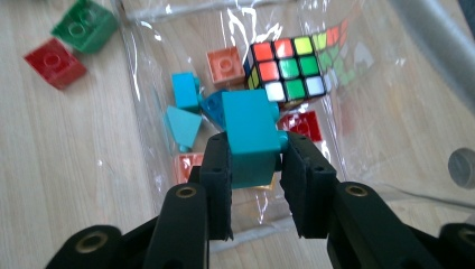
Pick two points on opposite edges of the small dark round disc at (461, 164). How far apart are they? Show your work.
True size: about 4.5 cm
Opposite edges: (461, 148), (461, 186)
Size in the image = 186 - 148 = 38 px
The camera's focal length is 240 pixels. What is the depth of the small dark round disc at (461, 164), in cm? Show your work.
Distance from the camera = focal length * true size / size in the image = 240 * 4.5 / 38 = 28.4 cm
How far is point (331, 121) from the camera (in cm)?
26.6
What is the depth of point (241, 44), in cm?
26.4
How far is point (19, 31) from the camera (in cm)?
23.3
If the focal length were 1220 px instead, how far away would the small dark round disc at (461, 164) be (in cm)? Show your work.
Distance from the camera = focal length * true size / size in the image = 1220 * 4.5 / 38 = 144.5 cm
